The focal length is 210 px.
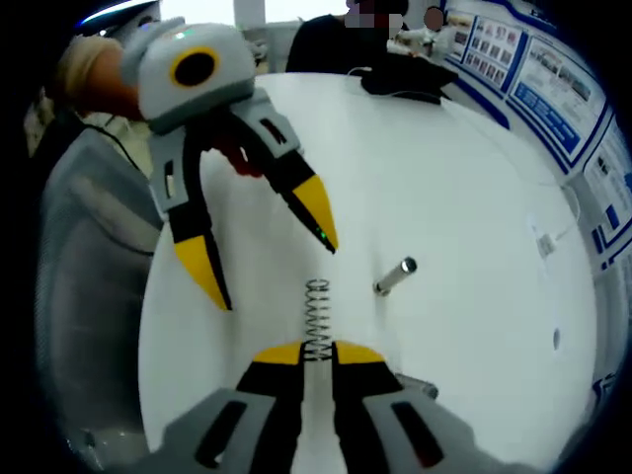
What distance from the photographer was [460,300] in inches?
6.85

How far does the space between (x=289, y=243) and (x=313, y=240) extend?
23mm

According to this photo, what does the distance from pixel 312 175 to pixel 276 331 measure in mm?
123

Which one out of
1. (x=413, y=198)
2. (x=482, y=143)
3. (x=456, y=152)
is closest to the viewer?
(x=413, y=198)

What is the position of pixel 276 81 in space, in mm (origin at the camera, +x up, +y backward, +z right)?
(407, -397, -107)

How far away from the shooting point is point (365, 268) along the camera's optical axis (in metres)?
0.187

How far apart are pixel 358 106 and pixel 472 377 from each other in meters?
0.461

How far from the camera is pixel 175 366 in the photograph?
13.1 cm

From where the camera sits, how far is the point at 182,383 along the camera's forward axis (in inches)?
4.89

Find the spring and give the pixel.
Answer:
(316, 316)

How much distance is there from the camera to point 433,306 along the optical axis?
0.171 meters

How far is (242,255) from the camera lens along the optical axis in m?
0.185

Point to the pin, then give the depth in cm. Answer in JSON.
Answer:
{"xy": [395, 277], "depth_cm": 14.0}

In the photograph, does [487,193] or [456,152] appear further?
[456,152]

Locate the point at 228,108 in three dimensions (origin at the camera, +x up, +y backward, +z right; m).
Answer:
(0.096, -0.114, -0.064)

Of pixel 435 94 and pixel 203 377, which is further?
pixel 435 94

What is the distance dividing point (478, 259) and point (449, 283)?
6.3cm

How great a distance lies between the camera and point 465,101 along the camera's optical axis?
76.31 inches

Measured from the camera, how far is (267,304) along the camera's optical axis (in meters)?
0.167
